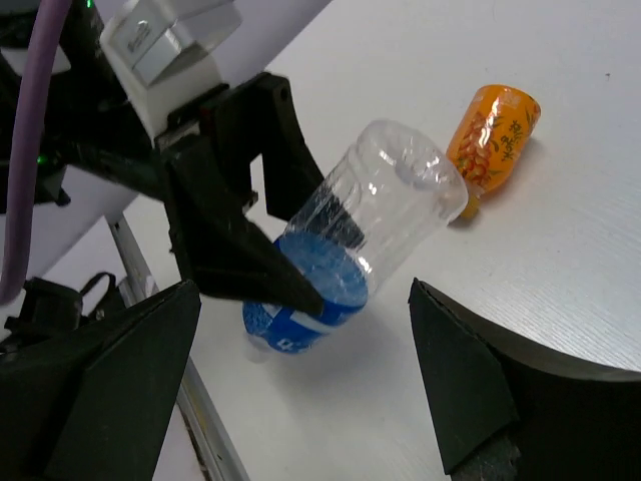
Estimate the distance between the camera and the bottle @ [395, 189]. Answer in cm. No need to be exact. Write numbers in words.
nineteen centimetres
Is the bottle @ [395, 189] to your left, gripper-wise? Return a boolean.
false
